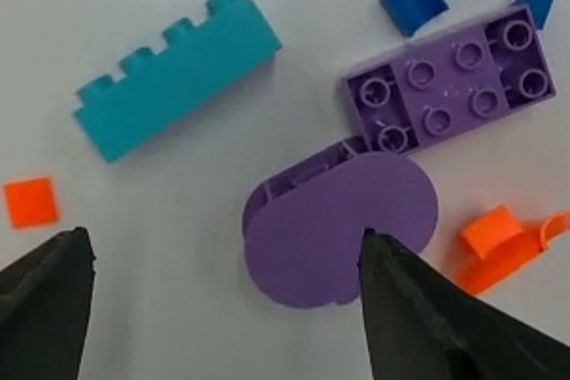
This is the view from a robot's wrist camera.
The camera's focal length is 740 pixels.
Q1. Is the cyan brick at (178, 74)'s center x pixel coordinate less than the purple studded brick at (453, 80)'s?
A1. yes

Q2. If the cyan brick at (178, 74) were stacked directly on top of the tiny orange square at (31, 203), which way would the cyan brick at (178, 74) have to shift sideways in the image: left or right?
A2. left

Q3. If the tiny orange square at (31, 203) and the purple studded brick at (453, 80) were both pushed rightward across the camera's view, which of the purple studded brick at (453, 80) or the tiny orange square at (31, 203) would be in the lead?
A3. the purple studded brick

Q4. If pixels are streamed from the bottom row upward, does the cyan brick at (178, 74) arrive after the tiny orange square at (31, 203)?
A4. yes

